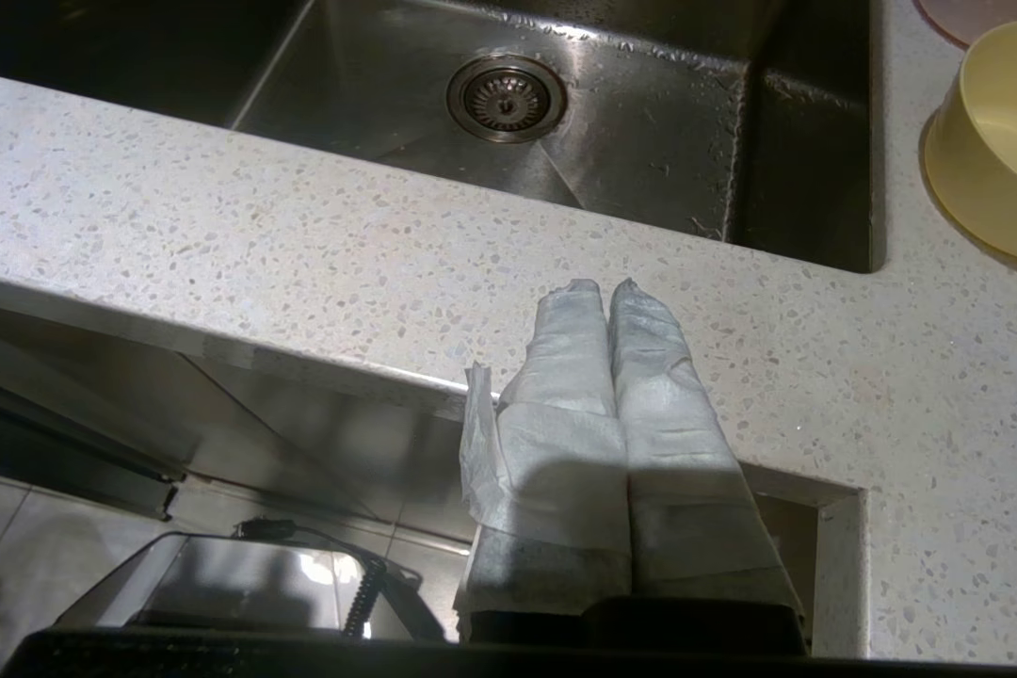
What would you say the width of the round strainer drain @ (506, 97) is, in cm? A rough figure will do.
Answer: Approximately 11 cm.
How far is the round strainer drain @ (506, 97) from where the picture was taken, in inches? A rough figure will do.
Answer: Approximately 24 in.
